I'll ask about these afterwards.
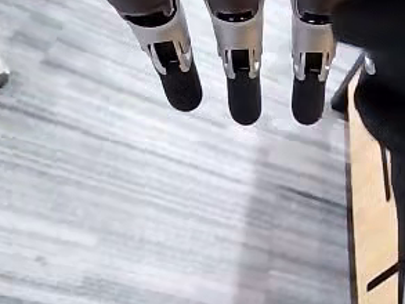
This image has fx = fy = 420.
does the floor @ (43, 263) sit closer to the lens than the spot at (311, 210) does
yes
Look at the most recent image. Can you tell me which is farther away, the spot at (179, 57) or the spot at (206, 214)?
the spot at (206, 214)
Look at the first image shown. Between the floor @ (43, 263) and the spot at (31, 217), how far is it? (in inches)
3.0 inches
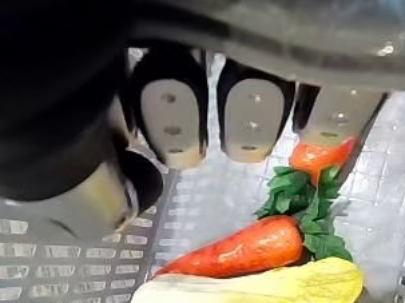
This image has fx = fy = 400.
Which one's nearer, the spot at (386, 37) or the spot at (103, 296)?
the spot at (386, 37)
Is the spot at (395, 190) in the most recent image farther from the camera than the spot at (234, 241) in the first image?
no
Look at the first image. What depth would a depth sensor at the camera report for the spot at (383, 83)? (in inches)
2.5 inches
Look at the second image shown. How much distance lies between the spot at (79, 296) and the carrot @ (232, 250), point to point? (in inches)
4.9 inches
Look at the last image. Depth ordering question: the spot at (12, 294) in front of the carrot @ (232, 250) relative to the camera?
yes
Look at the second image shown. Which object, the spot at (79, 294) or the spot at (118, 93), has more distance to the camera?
the spot at (79, 294)
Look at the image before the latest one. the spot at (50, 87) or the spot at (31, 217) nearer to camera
the spot at (31, 217)
